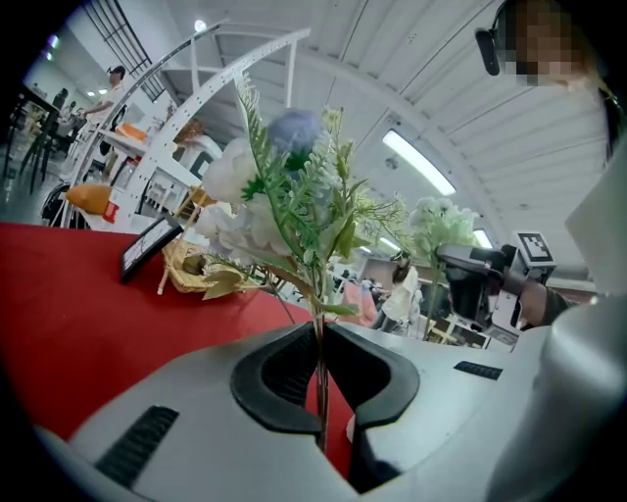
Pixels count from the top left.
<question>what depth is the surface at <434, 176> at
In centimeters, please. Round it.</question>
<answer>148 centimeters from the camera.</answer>
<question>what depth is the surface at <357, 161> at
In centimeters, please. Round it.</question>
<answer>249 centimeters from the camera.</answer>
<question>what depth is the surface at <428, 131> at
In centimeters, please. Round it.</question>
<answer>113 centimeters from the camera.</answer>
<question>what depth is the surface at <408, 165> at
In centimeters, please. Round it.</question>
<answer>196 centimeters from the camera.</answer>
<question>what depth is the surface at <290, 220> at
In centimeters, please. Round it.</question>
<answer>10 centimeters from the camera.</answer>
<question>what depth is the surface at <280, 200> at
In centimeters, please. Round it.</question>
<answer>9 centimeters from the camera.</answer>
